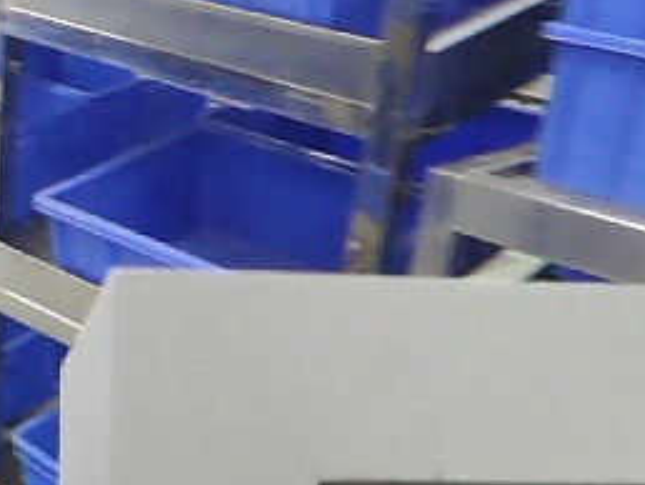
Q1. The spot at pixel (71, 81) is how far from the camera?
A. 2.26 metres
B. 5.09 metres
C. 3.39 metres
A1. A

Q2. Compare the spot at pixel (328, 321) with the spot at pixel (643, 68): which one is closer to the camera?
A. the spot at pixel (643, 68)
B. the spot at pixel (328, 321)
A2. B

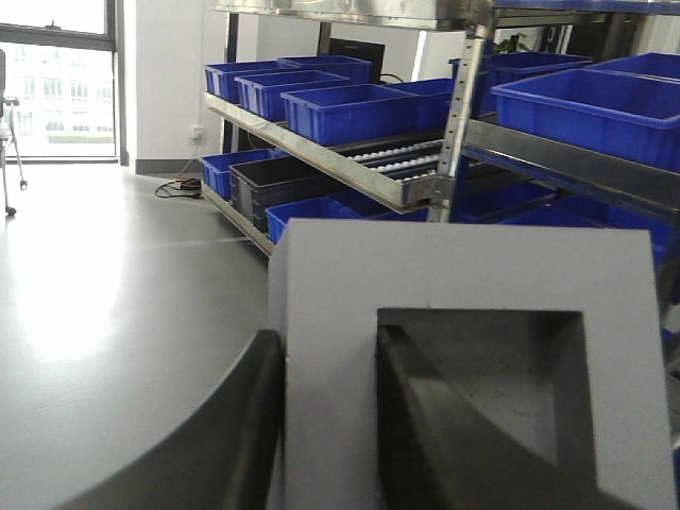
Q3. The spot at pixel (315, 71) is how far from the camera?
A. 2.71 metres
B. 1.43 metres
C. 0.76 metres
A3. A

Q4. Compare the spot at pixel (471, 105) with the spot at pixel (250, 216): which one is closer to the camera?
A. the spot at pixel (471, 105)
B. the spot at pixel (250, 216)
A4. A

